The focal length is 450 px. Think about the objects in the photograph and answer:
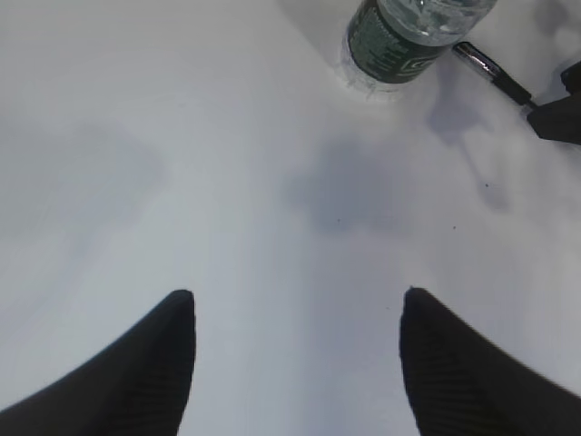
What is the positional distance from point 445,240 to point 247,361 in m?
0.160

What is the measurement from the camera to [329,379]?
296mm

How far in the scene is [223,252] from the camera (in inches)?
11.63

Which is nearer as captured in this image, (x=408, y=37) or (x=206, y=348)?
(x=408, y=37)

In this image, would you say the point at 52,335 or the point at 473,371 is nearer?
the point at 473,371

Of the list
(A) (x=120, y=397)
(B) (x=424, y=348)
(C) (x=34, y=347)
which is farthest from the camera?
(C) (x=34, y=347)

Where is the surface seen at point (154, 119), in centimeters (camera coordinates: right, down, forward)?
(-9.1, -5.6, 29.9)

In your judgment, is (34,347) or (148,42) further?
(148,42)

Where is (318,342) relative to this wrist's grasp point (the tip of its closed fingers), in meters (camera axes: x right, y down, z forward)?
(0.016, 0.061, 0.177)

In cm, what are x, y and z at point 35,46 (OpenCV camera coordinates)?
(-16.6, -10.2, 29.3)

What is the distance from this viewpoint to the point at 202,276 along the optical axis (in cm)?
29.2

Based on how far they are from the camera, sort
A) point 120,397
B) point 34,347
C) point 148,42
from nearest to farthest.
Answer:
point 120,397, point 34,347, point 148,42

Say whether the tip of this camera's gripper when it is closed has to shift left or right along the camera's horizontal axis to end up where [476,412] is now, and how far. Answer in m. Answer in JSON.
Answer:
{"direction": "right", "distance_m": 0.030}

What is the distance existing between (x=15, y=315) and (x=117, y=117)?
137 mm

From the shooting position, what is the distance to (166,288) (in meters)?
0.288

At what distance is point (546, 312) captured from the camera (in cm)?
32.3

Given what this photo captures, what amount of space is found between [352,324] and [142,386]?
236 mm

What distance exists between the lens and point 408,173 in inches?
12.61

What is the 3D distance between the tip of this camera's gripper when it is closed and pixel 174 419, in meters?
0.038

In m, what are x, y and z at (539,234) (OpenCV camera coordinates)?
(0.182, 0.023, 0.329)

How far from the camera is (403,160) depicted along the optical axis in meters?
0.321

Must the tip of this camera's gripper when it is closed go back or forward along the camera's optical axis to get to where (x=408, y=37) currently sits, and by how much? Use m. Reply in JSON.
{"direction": "forward", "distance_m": 0.119}

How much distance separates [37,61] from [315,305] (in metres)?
0.242

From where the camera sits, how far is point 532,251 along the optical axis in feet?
1.073

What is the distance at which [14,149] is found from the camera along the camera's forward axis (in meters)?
0.284

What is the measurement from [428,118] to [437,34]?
0.329 ft

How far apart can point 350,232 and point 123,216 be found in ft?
0.496
